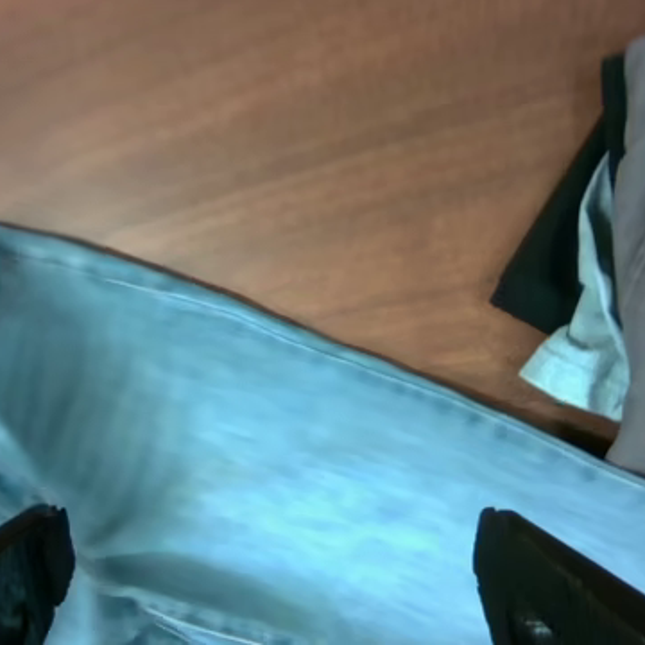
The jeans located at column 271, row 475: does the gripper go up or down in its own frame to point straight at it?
down
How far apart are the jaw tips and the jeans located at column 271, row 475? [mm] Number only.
304
